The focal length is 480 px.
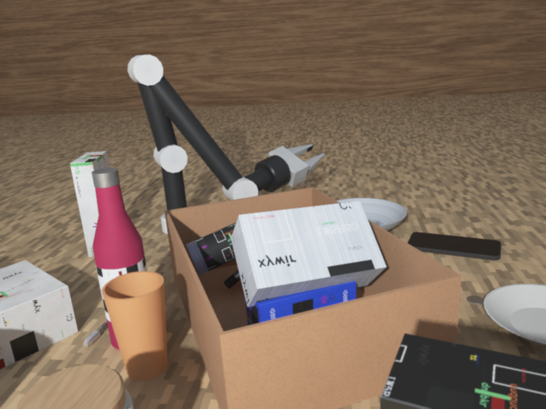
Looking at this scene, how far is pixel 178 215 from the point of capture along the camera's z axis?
30.27 inches

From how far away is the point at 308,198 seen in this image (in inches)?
33.07

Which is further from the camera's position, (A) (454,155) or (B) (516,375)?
(A) (454,155)

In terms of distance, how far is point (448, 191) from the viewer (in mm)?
1152

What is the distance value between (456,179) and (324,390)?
913 mm

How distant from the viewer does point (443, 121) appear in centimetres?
209.3

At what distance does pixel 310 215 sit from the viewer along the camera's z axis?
592mm

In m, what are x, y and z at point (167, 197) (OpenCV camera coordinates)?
(-0.216, -0.015, 0.976)

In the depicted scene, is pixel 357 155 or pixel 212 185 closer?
pixel 212 185

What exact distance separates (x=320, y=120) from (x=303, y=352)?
1.977m

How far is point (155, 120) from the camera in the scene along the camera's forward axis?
36.16 inches

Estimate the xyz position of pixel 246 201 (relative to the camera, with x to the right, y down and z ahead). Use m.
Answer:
(-0.045, -0.005, 0.801)

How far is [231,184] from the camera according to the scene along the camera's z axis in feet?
3.124

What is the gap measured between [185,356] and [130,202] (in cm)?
71.0

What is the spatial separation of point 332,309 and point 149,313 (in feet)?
0.678

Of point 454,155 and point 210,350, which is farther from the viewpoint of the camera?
point 454,155

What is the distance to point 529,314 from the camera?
2.059ft
